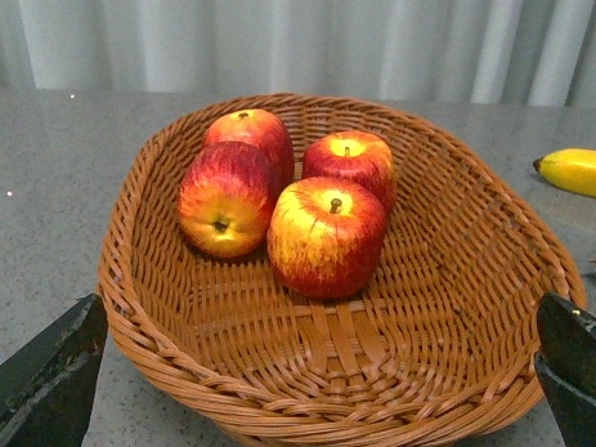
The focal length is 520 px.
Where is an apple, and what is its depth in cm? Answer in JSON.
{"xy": [326, 232], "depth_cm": 27.6}
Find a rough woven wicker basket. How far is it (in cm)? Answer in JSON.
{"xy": [354, 389], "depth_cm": 25.1}
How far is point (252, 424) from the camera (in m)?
0.17
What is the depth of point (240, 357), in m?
0.27
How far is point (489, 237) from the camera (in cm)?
30.7
